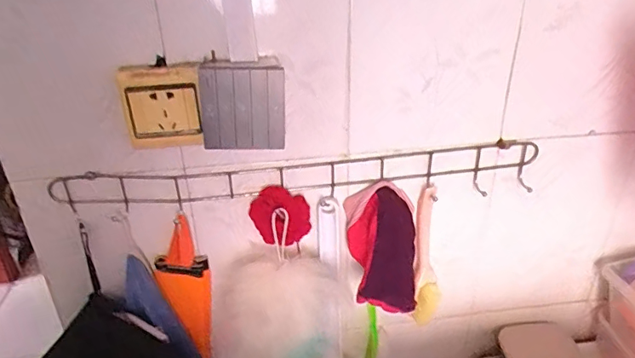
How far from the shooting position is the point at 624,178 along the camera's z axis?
0.660m

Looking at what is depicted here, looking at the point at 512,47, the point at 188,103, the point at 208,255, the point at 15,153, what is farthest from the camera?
the point at 15,153

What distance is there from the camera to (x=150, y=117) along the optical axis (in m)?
0.489

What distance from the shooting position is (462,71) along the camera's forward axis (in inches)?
21.61

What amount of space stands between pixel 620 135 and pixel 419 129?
0.918ft

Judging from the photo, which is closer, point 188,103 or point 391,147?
point 188,103

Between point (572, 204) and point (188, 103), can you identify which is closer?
point (188, 103)

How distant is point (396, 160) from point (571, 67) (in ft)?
0.761

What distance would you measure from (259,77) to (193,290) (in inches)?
11.68

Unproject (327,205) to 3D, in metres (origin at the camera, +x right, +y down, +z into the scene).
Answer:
(0.012, 0.033, 0.595)

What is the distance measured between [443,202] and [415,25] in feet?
0.771

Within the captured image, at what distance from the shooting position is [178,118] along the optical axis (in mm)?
496

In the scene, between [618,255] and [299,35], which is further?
[618,255]

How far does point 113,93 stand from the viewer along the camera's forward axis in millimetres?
505

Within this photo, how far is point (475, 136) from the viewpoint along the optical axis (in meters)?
0.594

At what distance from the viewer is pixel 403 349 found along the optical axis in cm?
76.9

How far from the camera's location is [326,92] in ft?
1.732

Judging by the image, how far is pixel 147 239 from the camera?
0.631 meters

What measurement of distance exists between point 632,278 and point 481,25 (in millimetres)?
432

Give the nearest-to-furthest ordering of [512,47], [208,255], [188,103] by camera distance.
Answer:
[188,103]
[512,47]
[208,255]

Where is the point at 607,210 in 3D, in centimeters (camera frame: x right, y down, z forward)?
(41.1, 4.4, 68.8)

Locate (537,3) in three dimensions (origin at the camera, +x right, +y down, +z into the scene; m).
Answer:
(0.242, -0.192, 0.533)

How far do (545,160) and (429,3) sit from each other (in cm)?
26.5
